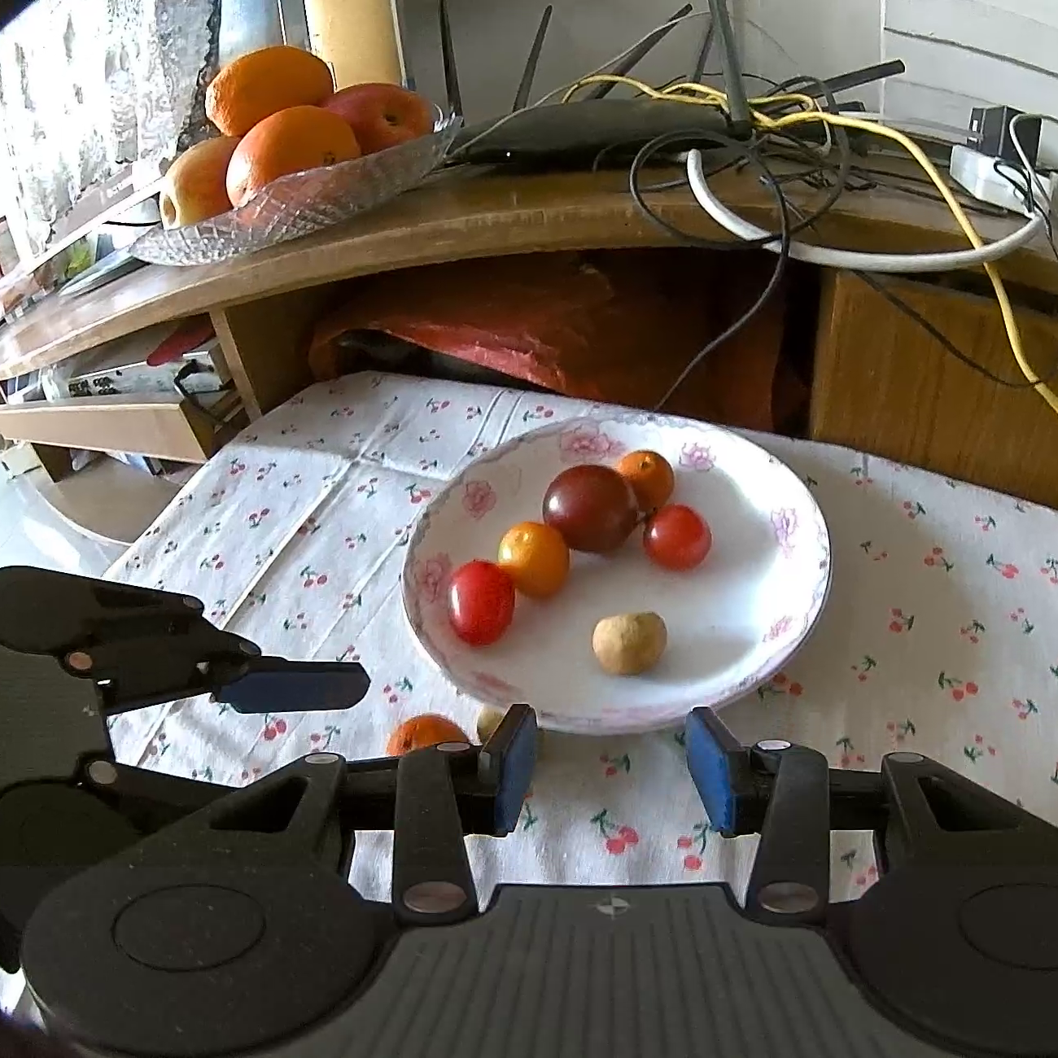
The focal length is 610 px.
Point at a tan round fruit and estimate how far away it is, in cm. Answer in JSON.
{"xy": [628, 643], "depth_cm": 22.2}
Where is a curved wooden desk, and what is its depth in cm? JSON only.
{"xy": [531, 220], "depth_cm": 25.3}
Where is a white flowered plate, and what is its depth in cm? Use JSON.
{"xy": [744, 570], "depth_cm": 26.6}
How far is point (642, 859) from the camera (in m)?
0.193
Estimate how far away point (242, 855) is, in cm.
5.4
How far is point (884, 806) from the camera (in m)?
0.080
